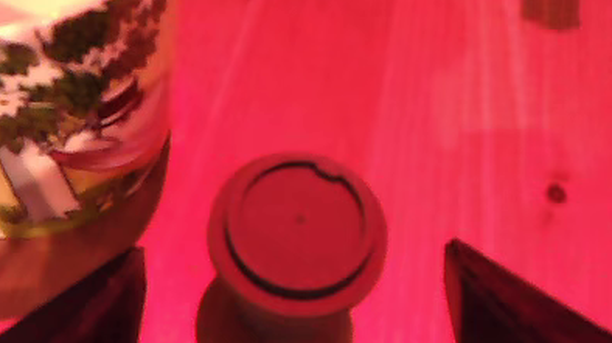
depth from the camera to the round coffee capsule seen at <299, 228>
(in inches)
It's roughly 5.5 in from the lens.
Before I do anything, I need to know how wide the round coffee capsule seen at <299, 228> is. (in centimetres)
3.5 cm, roughly.
